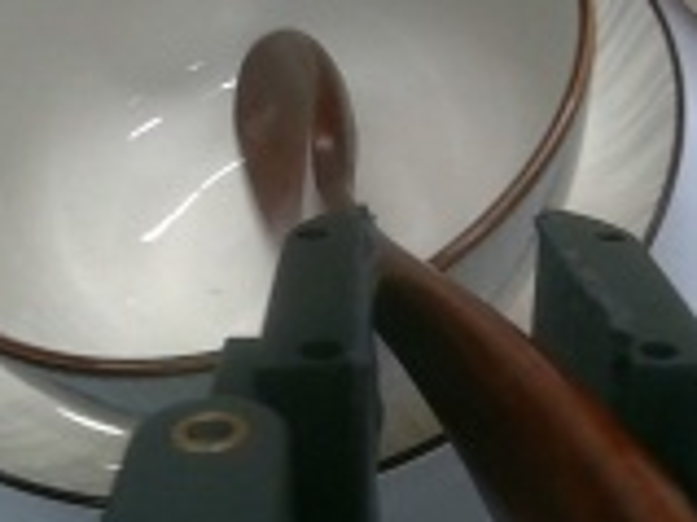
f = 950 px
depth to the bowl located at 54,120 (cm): 19.4
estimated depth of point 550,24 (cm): 15.7
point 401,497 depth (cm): 18.1
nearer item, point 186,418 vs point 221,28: point 186,418
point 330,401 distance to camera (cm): 8.1
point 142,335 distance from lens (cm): 18.9
